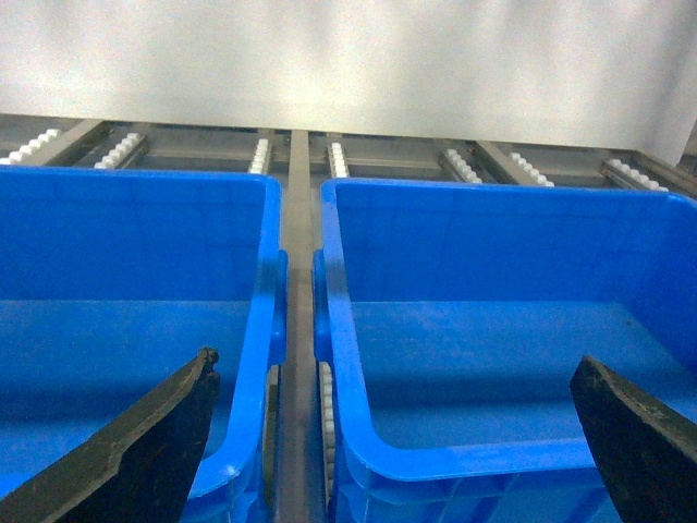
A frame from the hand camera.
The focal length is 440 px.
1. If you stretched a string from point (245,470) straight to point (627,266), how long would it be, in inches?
21.3 inches.
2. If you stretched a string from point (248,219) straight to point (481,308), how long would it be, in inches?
12.0 inches.
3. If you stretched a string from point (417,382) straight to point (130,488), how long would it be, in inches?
16.0 inches.
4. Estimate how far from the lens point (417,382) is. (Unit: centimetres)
45.4 centimetres.
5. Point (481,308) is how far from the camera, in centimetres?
55.5 centimetres.
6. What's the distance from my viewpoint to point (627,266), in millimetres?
560 millimetres.
